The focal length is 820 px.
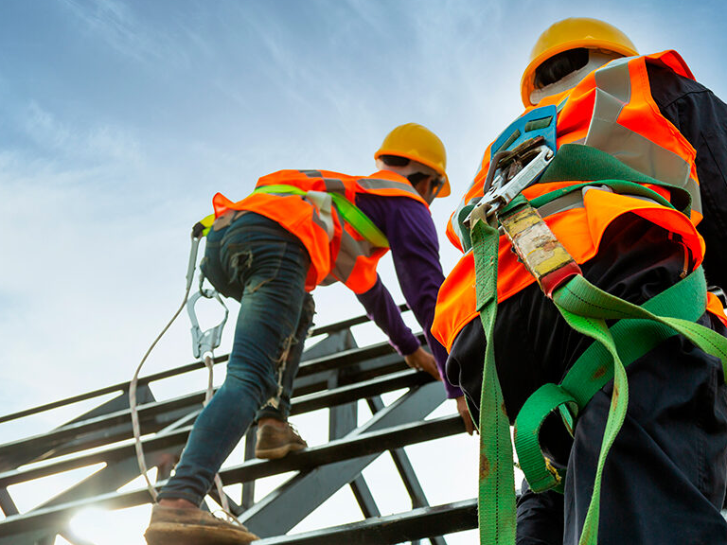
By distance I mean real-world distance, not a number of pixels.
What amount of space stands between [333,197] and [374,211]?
17 cm

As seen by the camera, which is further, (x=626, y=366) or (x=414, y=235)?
(x=414, y=235)

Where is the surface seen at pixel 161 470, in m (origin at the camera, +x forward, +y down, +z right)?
(3.76, 0.91, -0.92)

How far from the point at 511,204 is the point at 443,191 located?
2.77m

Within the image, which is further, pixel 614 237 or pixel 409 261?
pixel 409 261

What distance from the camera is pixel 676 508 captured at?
1.02m

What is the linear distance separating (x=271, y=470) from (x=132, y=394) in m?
0.54

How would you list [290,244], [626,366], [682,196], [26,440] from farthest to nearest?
1. [26,440]
2. [290,244]
3. [682,196]
4. [626,366]

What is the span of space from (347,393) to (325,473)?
774 millimetres

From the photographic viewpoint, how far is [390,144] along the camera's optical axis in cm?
392

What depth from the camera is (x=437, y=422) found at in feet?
8.44

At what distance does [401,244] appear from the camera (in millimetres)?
3226

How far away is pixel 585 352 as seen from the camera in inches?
47.1

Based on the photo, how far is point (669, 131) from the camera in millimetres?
1444

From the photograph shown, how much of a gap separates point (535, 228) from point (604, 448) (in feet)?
1.33

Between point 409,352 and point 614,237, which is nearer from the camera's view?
point 614,237

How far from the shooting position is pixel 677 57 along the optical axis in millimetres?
1582

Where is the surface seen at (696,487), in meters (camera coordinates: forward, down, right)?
(1.07, 0.29, 0.44)

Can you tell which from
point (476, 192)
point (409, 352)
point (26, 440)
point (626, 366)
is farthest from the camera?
point (26, 440)

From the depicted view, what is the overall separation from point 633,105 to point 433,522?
1.06 m

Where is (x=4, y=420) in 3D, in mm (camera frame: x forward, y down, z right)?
(5480, 983, -2378)

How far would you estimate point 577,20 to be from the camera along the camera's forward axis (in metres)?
1.90

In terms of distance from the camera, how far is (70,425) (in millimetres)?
4875
